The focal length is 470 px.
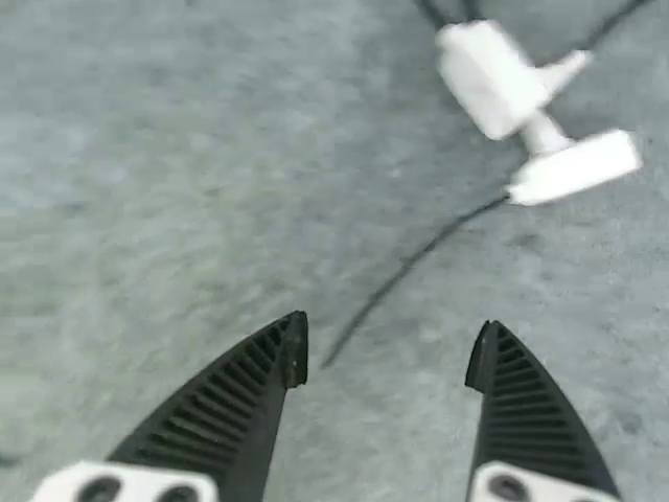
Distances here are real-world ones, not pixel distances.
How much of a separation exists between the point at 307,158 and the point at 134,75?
0.095 metres

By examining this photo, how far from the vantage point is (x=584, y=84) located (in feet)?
0.849

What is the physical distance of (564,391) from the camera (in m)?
0.269

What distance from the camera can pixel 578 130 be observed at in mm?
261

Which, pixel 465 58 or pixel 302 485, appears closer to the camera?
pixel 465 58

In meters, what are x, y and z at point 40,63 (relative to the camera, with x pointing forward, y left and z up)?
(0.234, 0.151, 0.094)

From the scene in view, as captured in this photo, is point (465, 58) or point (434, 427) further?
point (434, 427)

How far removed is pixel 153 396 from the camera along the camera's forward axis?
0.246m

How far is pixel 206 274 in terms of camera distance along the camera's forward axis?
9.65 inches

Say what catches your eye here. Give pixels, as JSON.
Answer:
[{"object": "thin black cord", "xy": [404, 269]}]

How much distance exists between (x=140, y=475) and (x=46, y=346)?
205 millimetres

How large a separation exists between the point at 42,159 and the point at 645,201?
32.1 cm

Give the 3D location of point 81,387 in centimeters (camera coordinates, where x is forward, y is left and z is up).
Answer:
(24.2, 13.5, -6.9)

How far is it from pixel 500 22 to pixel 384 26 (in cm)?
6.3

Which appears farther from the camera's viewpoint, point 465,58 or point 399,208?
point 399,208

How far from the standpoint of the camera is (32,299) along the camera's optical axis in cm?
23.8

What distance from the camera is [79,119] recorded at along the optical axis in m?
0.237

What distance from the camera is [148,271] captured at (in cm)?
24.3
